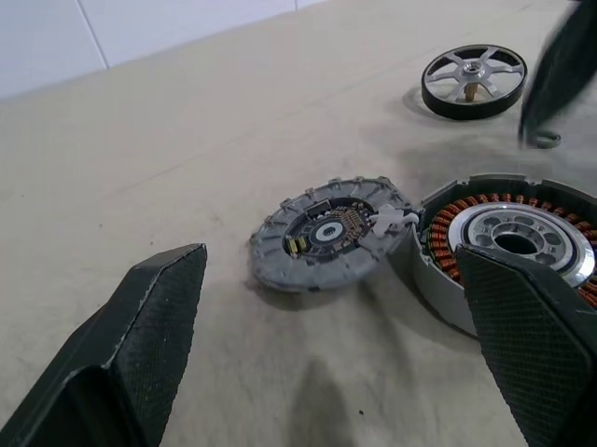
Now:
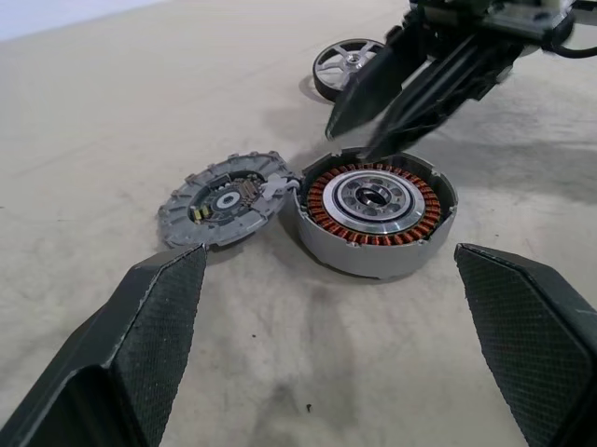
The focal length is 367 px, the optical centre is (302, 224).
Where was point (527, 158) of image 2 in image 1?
out of view
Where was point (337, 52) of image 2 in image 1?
[450, 61]
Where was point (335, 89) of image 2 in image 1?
[449, 103]
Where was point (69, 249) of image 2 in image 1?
hidden
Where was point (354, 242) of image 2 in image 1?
hidden
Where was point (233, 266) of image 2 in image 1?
[334, 314]
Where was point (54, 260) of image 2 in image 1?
hidden
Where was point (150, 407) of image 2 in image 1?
on the gripper
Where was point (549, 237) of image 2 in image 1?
out of view
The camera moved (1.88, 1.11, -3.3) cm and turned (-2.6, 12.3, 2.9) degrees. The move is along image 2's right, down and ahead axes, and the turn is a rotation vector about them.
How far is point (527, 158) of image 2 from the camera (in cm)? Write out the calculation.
In image 1: out of view, so can't triangulate
Depth ≈ 27.3 cm
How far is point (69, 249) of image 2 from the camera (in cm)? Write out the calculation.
In image 1: hidden, so can't triangulate
Depth ≈ 22.7 cm
